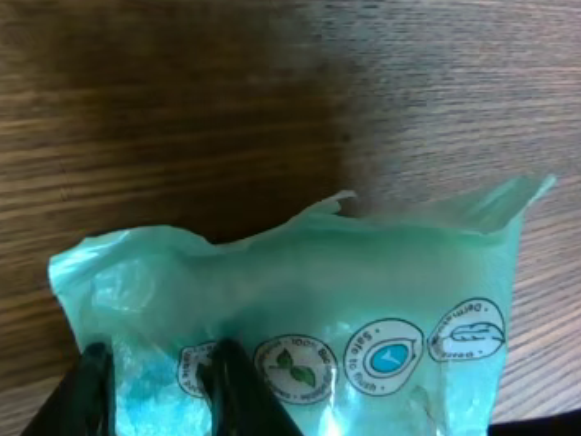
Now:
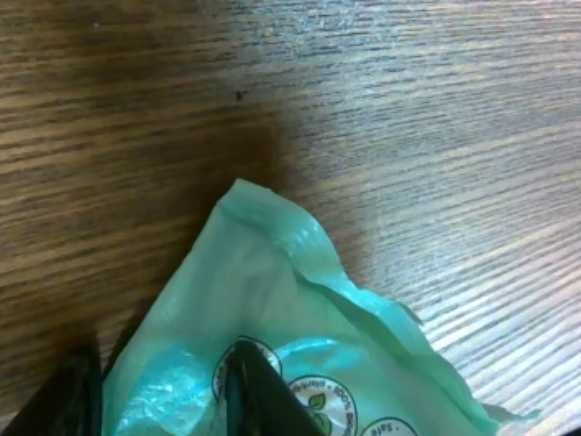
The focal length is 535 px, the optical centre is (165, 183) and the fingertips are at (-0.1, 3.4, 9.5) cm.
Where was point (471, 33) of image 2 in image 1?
[528, 93]
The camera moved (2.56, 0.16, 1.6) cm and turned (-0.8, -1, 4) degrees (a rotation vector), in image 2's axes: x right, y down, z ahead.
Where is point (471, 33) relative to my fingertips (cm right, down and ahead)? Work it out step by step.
In image 1: (528, 93)
Lens distortion: small
Without the rotation = (528, 93) rotated by (0.8, 1, -4) degrees = (535, 58)
Parallax in x = 535 - 471 = 64 px
Pixels from centre = 535 - 165 = 370 px
Depth = (focal length * move right - pixels from centre * move ahead) / parallax = (535 * 2.56 - 370 * 1.6) / 64 = (1369.6 - 592) / 64 = 777.6 / 64 = 12.2 cm
Right of the camera = (x - centre x) * depth / focal length = (471 - 165) * 12.2 / 535 = 7.0 cm
Down from the camera = (y - centre y) * depth / focal length = (33 - 183) * 12.2 / 535 = -3.4 cm
From the fingertips = (right, down, depth) - fingertips = (7.0, -3.4, 12.2) - (-0.1, 3.4, 9.5) = (7.1, -6.8, 2.7) cm
Is that point where the fingertips would close? no
